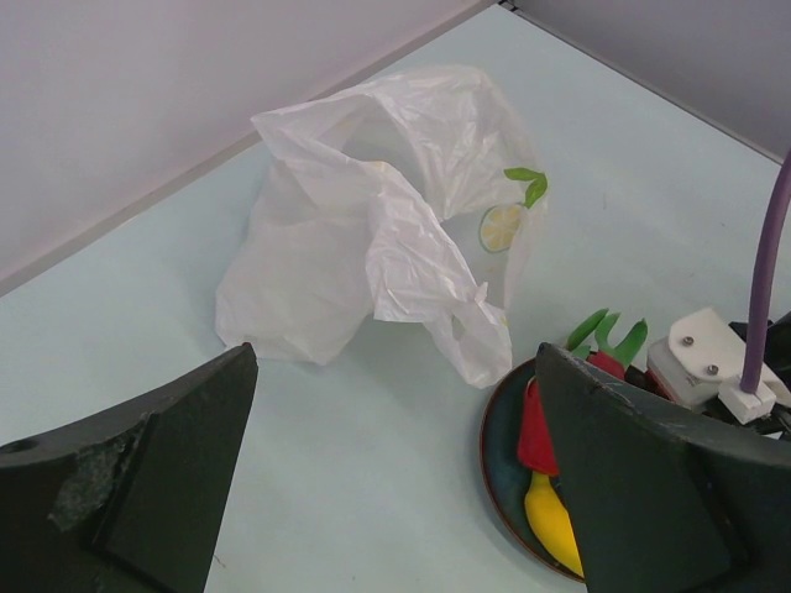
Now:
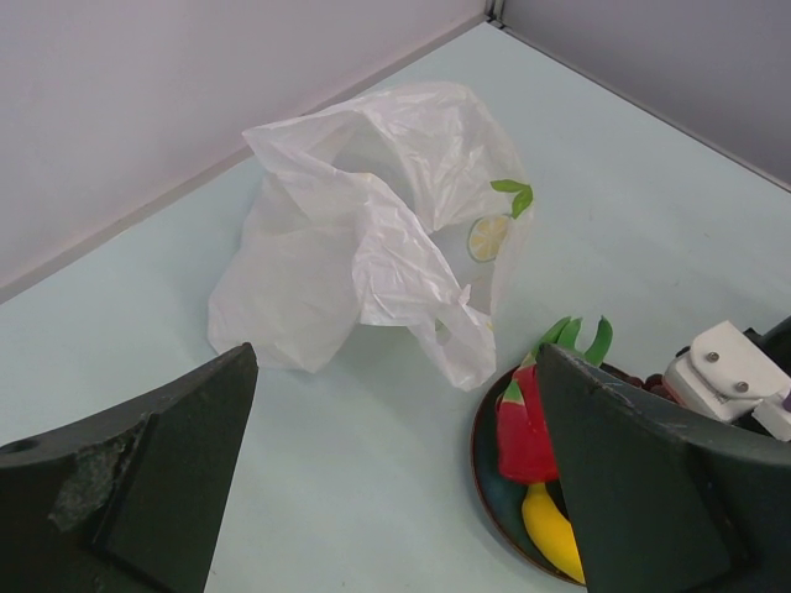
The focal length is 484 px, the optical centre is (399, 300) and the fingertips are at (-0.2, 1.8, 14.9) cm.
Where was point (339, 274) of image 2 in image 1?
[351, 267]
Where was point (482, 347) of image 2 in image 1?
[498, 346]
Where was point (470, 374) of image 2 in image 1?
[485, 372]
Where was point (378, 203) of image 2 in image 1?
[393, 194]
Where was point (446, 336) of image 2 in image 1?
[461, 332]
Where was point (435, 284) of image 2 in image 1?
[451, 281]
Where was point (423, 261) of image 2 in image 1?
[438, 256]
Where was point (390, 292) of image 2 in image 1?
[405, 288]
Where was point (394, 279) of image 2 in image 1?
[409, 275]
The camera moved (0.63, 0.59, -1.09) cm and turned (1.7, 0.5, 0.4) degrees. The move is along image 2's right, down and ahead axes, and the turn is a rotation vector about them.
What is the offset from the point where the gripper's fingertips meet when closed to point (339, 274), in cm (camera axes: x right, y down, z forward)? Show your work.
Match in image 1: (351, 267)
Lens distortion: small
Without the rotation = (351, 267) rotated by (-1.7, -0.5, -0.4) degrees = (347, 282)
Disparity in x = 347 - 339 = 8 px, too small to triangulate
Depth ~ 37.2 cm
Right of the camera = (x - centre x) * depth / focal length = (339 - 399) * 37.2 / 484 = -4.6 cm
Down from the camera = (y - centre y) * depth / focal length = (274 - 300) * 37.2 / 484 = -2.0 cm
From the fingertips = (right, down, depth) - fingertips = (-4.6, -2.0, 37.2) - (-0.2, 1.8, 14.9) = (-4.4, -3.8, 22.3) cm
Between the fingers? no
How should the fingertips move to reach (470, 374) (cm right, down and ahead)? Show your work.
Match in image 1: (485, 372)
Lens distortion: small
Without the rotation = (485, 372) rotated by (-1.7, -0.5, -0.4) degrees = (482, 386)
Disparity in x = 482 - 470 = 12 px
Pixels from centre = 482 - 399 = 83 px
Depth = (focal length * move right - pixels from centre * move ahead) / disparity = (484 * 0.63 - 83 * (-1.09)) / 12 = (304.92 - (-90.47)) / 12 = 395.39 / 12 = 32.9 cm
Right of the camera = (x - centre x) * depth / focal length = (470 - 399) * 32.9 / 484 = 4.8 cm
Down from the camera = (y - centre y) * depth / focal length = (374 - 300) * 32.9 / 484 = 5.0 cm
From the fingertips = (right, down, depth) - fingertips = (4.8, 5.0, 32.9) - (-0.2, 1.8, 14.9) = (5.0, 3.2, 18.0) cm
Between the fingers? no
